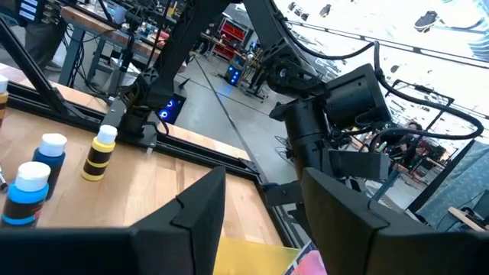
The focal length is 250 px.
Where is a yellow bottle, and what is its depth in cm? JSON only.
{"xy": [104, 140], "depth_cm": 40.5}
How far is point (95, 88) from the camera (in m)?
2.399
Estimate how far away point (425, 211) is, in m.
3.655
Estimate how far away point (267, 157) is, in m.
3.390
